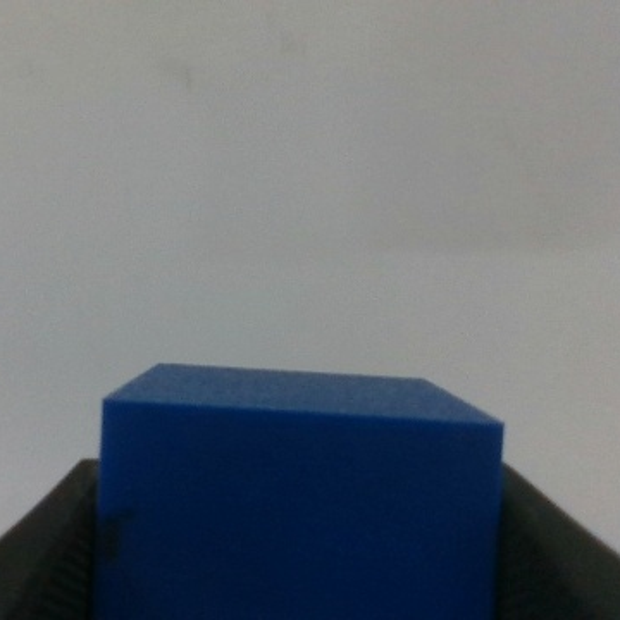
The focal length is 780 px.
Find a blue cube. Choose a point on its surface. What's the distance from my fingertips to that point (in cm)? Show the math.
Where the fingertips would meet: at (279, 524), depth ≈ 11.9 cm
Blue cube: at (298, 491), depth ≈ 9.9 cm
Forward = object depth - fingertip depth = 9.9 - 11.9 = -2.0 cm
Right of the fingertips ≈ 0.1 cm
Down from the fingertips ≈ -1.0 cm
Total distance = √(forward² + right² + down²) = √((-2.0)² + 0.1² + (-1.0)²) = 2.2 cm
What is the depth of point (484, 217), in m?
0.221
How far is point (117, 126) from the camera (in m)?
0.226
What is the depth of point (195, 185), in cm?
22.4
